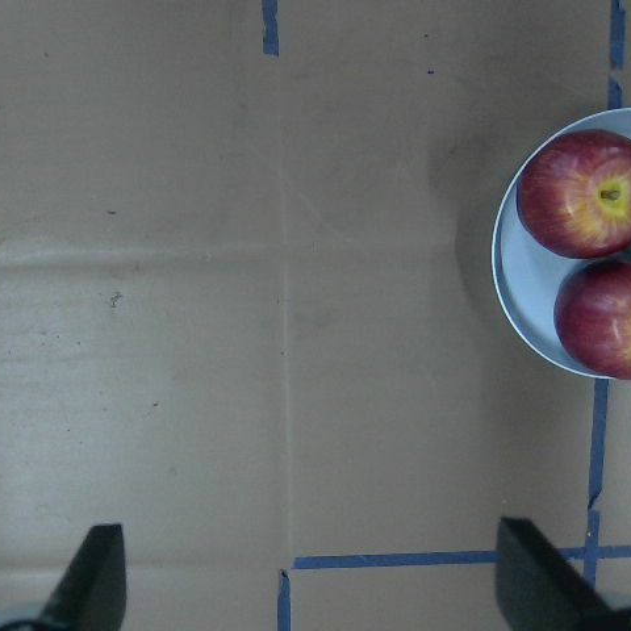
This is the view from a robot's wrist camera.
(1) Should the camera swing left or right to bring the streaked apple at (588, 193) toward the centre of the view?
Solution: right
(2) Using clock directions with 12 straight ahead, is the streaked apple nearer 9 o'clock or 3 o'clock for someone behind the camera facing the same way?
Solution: 3 o'clock
